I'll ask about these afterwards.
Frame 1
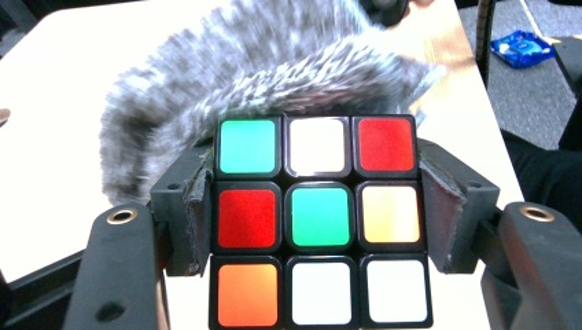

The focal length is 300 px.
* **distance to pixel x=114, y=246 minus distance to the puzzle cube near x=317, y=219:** -2.5 cm.
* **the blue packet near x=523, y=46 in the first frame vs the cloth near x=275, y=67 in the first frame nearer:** The cloth.
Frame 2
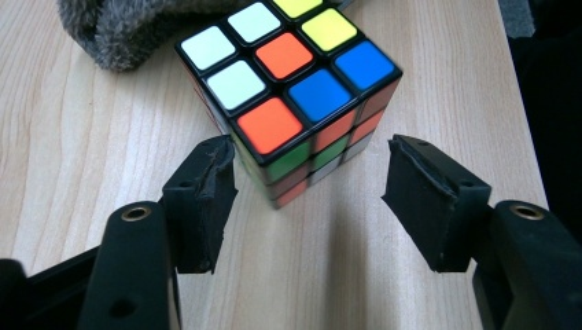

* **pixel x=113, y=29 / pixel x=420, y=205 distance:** 15.1 cm.
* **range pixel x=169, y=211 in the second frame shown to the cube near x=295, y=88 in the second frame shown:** 5.1 cm.
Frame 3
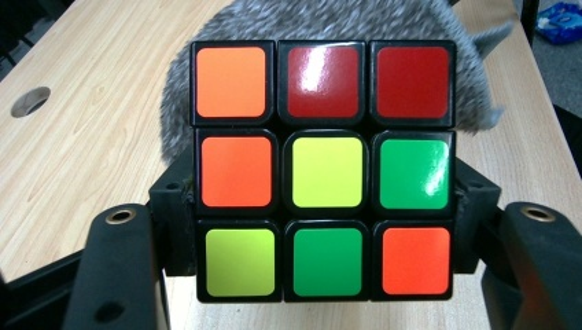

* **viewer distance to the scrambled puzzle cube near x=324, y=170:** 7.2 cm.
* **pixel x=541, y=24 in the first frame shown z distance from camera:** 133.3 cm.
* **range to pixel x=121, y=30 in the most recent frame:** 39.9 cm.
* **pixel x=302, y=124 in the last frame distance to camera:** 7.2 cm.
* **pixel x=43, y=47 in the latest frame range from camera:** 42.3 cm.
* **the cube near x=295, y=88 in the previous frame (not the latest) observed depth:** 9.3 cm.
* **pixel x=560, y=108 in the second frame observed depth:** 19.2 cm.
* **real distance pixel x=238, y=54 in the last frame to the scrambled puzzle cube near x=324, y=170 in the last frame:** 3.4 cm.
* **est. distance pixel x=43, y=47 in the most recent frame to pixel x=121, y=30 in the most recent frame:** 12.8 cm.
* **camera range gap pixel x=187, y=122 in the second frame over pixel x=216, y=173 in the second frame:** 7.4 cm.
